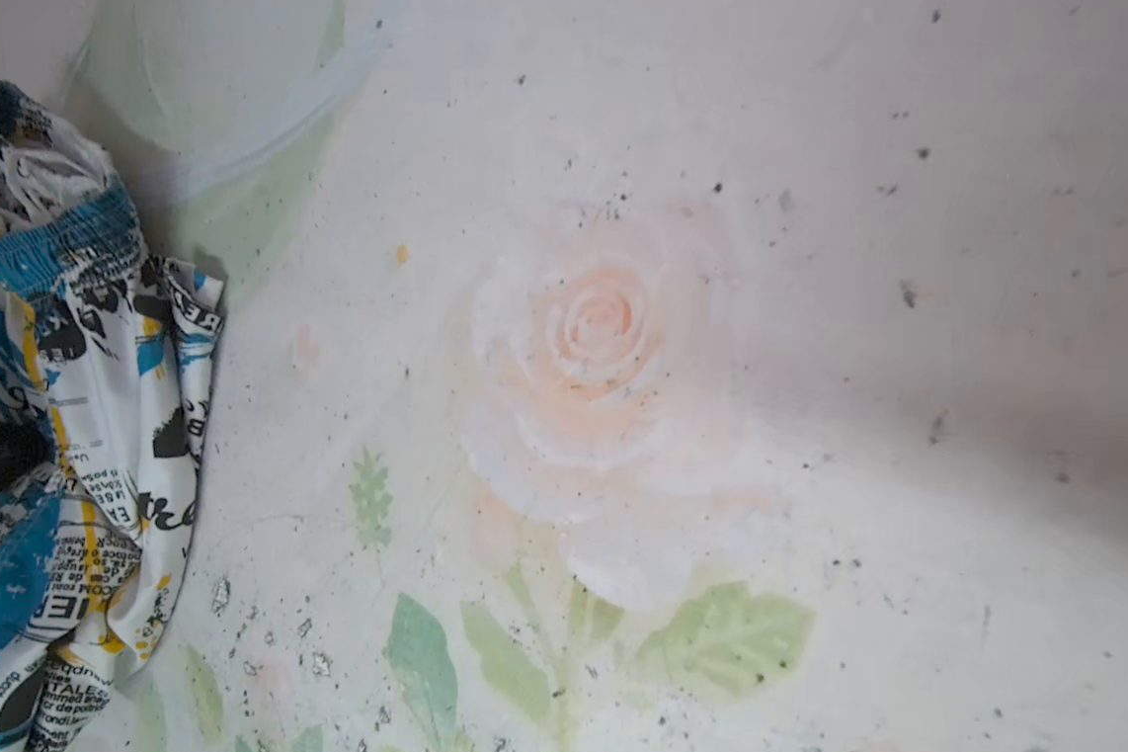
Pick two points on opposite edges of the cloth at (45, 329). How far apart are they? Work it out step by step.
Physical span ≈ 27.8 cm
Opposite edges: (35, 103), (66, 745)
Apparent span = sqrt((66 - 35)^2 + (745 - 103)^2) = 643 px
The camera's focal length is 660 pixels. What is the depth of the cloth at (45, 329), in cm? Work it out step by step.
Distance = focal length * physical span / apparent span = 660 * 27.8 / 643 = 28.5 cm
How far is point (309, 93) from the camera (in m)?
0.257
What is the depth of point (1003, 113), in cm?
14.8
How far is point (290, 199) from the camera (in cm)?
26.5
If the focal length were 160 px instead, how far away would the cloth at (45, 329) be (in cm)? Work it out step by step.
Distance = focal length * physical span / apparent span = 160 * 27.8 / 643 = 6.9 cm
